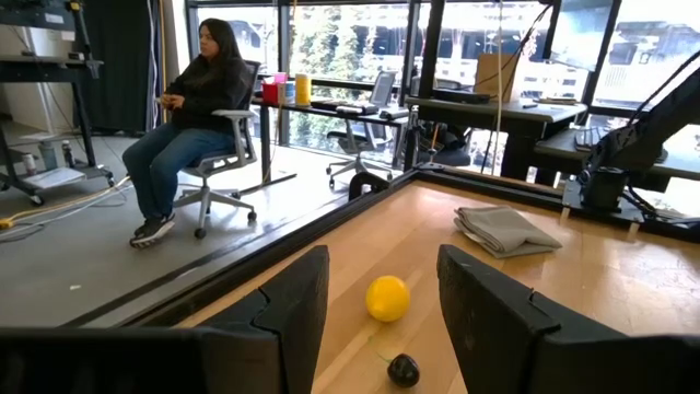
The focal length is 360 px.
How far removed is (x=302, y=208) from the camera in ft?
8.715

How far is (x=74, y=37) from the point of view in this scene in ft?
7.820

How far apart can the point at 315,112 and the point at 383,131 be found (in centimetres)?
86.1

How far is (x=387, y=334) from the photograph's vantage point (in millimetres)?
342

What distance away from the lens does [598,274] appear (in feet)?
1.555

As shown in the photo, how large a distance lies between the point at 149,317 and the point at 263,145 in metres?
2.724

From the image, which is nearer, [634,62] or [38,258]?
[38,258]

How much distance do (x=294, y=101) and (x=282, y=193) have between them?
2.872 ft

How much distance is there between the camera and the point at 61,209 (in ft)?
7.773

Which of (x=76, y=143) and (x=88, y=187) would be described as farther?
(x=76, y=143)

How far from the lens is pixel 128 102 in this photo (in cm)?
359.1

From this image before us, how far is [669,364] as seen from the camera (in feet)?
0.119

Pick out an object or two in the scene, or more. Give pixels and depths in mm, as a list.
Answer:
- chair (243,130): 2056 mm

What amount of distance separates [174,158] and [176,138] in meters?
0.118

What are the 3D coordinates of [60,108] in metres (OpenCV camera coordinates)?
(-2.829, -0.890, 3.387)

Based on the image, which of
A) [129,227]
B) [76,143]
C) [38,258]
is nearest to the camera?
[38,258]

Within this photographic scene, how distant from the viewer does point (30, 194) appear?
236.0 cm

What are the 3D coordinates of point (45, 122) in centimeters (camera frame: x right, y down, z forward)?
(-300.0, -76.9, 341.4)
